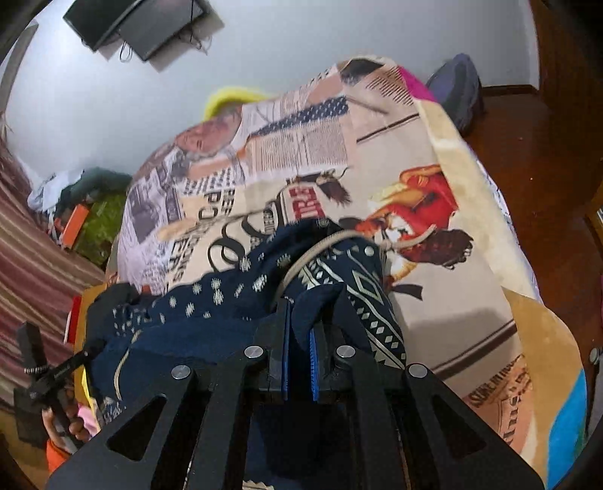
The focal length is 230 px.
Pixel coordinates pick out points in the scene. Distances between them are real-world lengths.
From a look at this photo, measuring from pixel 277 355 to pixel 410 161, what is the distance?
1.084 ft

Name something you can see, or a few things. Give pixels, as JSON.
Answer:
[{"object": "cream cord", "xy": [320, 245]}]

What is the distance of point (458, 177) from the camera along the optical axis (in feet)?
0.86

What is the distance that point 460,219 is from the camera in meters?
0.23

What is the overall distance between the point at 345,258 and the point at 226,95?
116.6cm

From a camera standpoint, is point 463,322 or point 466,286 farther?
point 466,286

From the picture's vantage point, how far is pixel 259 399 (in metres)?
0.07

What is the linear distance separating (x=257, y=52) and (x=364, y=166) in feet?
3.08

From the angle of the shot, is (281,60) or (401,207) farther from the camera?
(281,60)

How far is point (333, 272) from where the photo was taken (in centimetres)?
15.8

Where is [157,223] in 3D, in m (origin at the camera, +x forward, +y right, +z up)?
(0.411, -0.277, 0.054)

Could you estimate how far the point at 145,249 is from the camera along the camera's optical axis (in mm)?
408

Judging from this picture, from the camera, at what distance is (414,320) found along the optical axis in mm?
151

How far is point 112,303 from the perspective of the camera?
0.36 metres

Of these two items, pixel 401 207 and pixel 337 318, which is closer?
pixel 337 318

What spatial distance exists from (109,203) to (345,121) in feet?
5.08

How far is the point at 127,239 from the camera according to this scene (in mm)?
426

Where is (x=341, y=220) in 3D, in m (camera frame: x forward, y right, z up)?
(0.279, 0.058, 0.036)
